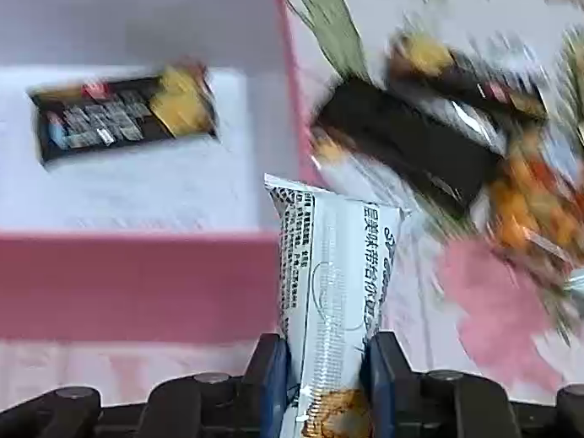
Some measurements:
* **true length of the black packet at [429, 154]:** 0.123 m.
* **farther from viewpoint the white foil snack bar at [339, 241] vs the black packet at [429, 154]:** The black packet.
